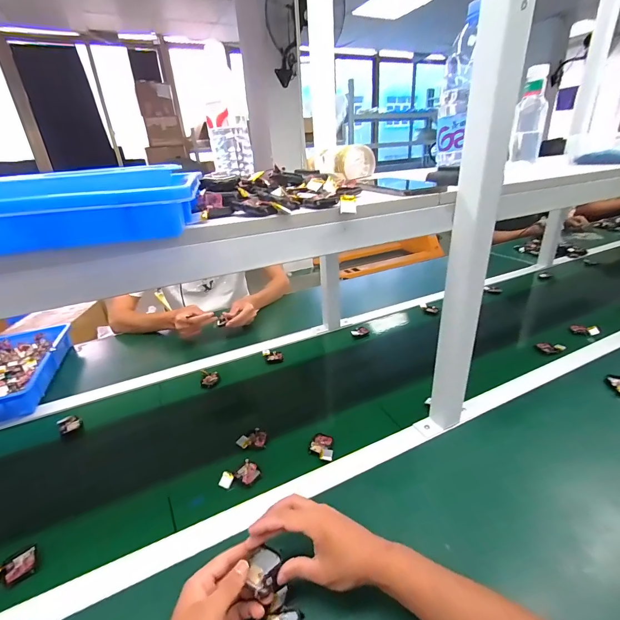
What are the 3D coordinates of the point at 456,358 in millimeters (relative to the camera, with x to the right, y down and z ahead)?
(248, 82, 566)

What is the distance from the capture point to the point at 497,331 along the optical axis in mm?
1232

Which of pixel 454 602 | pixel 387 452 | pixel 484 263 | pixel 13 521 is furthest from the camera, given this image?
pixel 13 521

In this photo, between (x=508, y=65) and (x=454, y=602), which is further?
(x=508, y=65)

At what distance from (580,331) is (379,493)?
61.4cm

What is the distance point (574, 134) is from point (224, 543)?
53.59 inches

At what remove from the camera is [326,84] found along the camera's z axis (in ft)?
2.34

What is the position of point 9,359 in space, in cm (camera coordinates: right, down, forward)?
(-76.7, 12.7, 85.1)

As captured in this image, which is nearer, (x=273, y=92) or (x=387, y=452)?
(x=387, y=452)

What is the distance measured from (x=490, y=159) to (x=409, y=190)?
0.10 metres

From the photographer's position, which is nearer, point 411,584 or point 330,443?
point 411,584

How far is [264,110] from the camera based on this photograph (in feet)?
8.01

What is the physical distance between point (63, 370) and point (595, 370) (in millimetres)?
1279

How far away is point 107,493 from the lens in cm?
67.8

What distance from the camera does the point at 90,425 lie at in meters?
0.68

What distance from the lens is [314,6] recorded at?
2.194ft

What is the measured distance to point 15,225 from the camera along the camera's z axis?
0.861ft

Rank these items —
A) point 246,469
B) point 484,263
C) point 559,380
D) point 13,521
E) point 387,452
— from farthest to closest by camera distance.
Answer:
point 13,521
point 559,380
point 387,452
point 246,469
point 484,263

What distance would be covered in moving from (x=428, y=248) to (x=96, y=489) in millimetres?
914

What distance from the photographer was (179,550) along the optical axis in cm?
48.9

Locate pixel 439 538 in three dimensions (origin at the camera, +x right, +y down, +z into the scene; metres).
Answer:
(0.253, 0.445, 0.651)

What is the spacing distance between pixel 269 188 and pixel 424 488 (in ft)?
2.10

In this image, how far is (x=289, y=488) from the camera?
1.937ft
